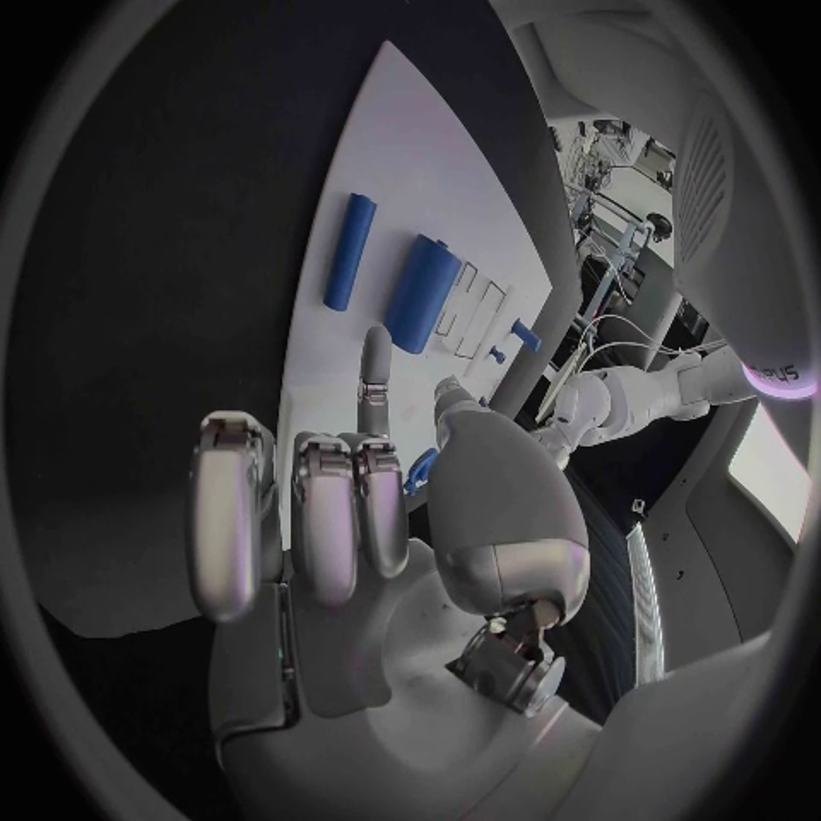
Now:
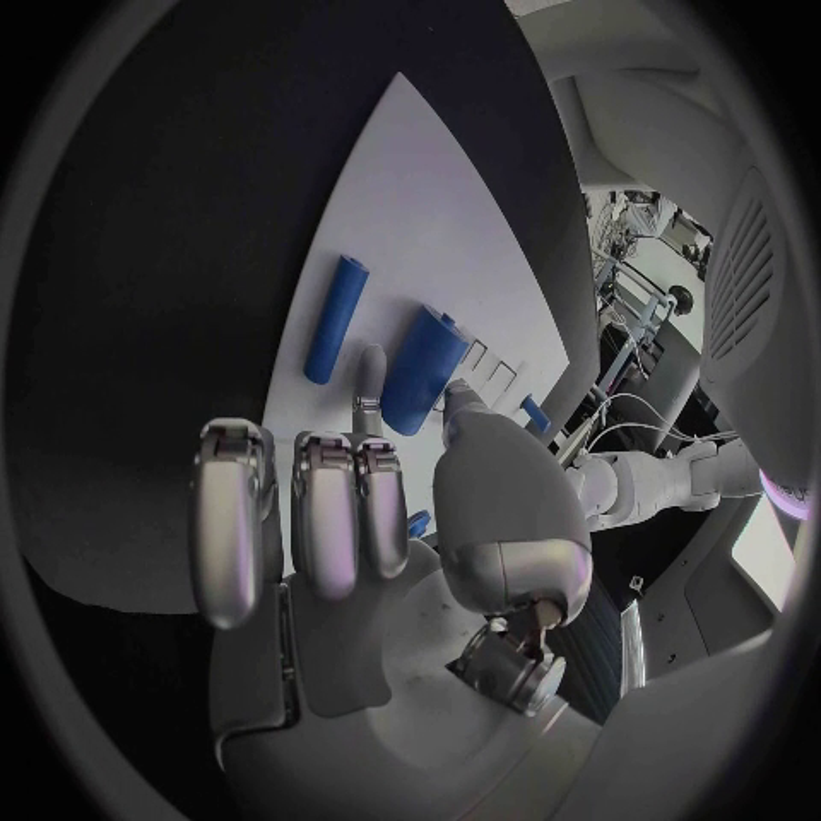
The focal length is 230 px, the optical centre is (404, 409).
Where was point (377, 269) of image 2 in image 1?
[380, 205]
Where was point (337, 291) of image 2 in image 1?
[353, 223]
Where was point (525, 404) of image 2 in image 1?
[516, 327]
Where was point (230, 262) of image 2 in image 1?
[254, 209]
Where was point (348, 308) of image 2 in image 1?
[362, 236]
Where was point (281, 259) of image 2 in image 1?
[299, 202]
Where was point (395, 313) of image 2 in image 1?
[397, 244]
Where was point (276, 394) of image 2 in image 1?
[298, 328]
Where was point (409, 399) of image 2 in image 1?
[413, 318]
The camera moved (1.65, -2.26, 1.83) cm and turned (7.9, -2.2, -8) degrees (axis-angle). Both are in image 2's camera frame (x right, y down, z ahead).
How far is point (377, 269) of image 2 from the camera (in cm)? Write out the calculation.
Match in image 1: (380, 205)
Lens distortion: too large to triangulate
Estimated depth ≈ 10.9 cm
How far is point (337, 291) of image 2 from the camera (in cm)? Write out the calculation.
Match in image 1: (353, 223)
Lens distortion: too large to triangulate
Estimated depth ≈ 9.2 cm
